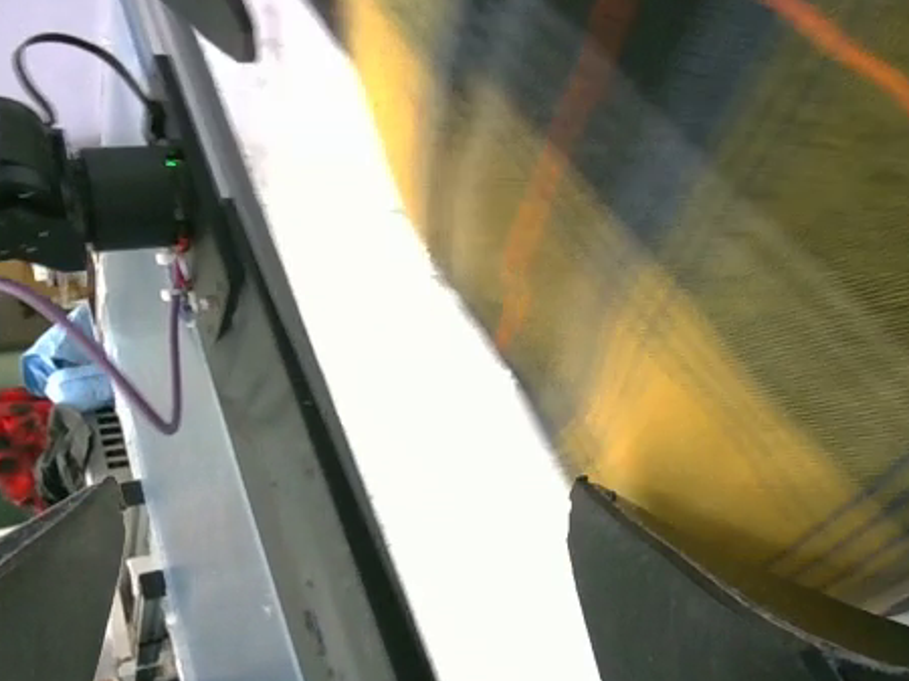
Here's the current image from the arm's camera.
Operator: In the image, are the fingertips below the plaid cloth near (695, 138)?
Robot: Yes.
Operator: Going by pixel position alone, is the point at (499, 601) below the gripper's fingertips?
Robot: Yes.
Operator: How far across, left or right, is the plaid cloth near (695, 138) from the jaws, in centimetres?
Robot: Right: 5 centimetres.
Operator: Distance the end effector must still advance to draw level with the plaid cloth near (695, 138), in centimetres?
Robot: 2 centimetres.
